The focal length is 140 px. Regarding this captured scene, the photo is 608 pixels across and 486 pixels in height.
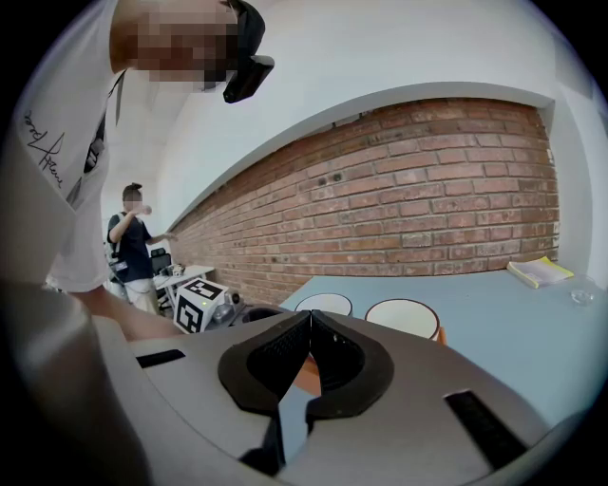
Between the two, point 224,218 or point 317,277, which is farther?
point 224,218

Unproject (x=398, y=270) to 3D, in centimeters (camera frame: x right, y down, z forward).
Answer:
(34.9, 11.0, 52.1)

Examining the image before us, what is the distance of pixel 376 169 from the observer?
19.26 inches

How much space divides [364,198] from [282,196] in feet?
1.35

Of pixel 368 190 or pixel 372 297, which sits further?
pixel 368 190

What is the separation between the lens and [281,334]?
0.222 ft

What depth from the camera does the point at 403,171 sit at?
1.454 ft

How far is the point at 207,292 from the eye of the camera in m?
0.19

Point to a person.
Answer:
(133, 249)

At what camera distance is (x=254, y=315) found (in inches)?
8.46

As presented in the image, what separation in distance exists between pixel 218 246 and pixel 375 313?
138.5cm

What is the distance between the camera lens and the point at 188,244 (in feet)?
5.62

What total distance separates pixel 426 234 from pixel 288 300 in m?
0.57

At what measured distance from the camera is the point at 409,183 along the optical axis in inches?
17.43

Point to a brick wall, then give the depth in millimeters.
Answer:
(427, 199), 422 millimeters

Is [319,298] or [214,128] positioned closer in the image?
[319,298]

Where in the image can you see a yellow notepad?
(539,271)

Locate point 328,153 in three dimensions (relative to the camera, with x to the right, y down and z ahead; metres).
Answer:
(0.073, -0.387, 0.564)

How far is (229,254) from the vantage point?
3.648ft

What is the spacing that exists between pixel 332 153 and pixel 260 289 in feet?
3.12
